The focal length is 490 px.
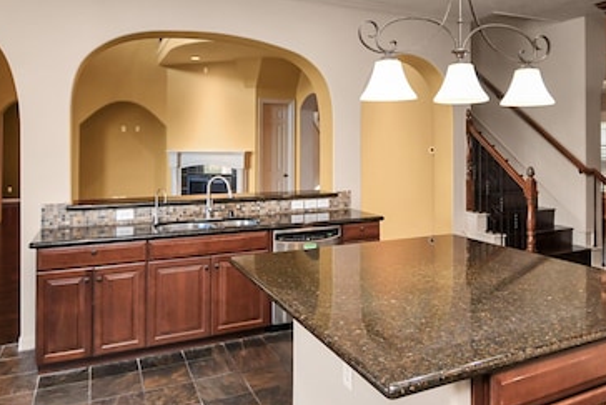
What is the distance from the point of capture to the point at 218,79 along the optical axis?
26.9 ft

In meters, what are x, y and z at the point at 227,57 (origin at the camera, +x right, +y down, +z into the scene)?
(-1.19, -2.29, 7.41)

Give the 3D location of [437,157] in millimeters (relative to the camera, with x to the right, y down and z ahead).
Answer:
(1474, -515, 5317)

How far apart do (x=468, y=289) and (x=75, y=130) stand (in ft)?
12.0

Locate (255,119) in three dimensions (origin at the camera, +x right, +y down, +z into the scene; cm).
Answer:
(-80, -144, 811)

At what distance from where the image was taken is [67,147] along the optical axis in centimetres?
358

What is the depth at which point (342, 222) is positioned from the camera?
408 cm

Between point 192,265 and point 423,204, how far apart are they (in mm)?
3120

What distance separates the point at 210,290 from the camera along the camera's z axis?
366 cm

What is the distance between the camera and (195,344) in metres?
3.71

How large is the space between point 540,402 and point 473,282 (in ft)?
2.11

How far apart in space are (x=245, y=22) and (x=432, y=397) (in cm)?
341

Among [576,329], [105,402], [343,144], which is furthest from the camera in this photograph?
[343,144]

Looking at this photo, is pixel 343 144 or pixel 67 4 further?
pixel 343 144

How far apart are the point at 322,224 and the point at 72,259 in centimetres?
184

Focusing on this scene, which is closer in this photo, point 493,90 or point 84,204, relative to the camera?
point 84,204

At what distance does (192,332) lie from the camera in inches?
143

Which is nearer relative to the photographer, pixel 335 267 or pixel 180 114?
pixel 335 267

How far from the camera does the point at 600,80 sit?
5.22 m

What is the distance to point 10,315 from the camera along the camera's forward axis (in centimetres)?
429

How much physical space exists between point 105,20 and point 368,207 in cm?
351

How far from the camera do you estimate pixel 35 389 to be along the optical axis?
3103 mm

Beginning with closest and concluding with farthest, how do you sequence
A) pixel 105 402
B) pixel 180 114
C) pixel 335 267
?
pixel 335 267 → pixel 105 402 → pixel 180 114
